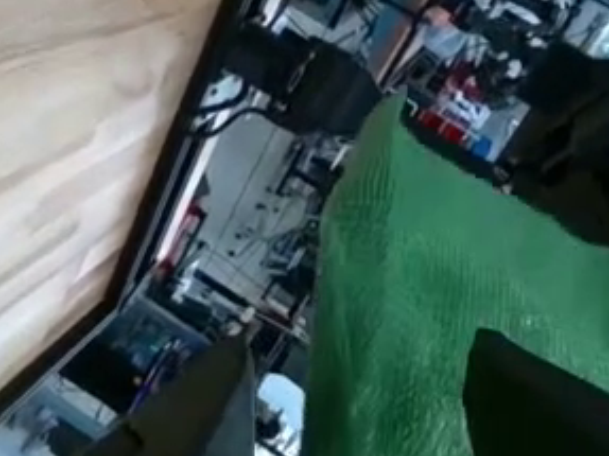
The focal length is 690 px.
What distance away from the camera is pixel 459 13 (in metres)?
2.239

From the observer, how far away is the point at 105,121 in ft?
1.850

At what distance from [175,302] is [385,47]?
8.126ft

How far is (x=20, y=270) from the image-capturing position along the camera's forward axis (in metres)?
0.577

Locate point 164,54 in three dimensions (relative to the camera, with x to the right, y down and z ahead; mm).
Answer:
(-123, -152, 602)

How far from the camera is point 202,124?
0.744 meters

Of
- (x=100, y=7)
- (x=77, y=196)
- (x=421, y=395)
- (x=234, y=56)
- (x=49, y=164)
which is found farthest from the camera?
(x=234, y=56)

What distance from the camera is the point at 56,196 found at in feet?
1.823

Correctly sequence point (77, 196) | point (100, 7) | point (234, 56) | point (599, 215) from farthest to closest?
point (234, 56)
point (77, 196)
point (100, 7)
point (599, 215)

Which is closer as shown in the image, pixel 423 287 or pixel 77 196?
pixel 423 287

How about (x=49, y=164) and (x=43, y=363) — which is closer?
(x=49, y=164)

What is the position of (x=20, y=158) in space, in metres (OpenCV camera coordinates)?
(-0.197, -0.048, 0.470)

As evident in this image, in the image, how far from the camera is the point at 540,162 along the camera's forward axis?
0.891ft

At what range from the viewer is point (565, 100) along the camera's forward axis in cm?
30.0

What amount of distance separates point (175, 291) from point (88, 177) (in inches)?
148.06

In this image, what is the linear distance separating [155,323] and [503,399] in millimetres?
3880

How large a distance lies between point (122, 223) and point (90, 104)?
0.257m

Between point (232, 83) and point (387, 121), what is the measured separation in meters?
0.596

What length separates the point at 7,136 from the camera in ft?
1.434

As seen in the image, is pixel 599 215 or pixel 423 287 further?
pixel 599 215

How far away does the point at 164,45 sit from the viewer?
23.34 inches

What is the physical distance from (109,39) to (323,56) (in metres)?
0.227

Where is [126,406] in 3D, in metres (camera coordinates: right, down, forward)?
(-0.922, 0.921, 3.497)
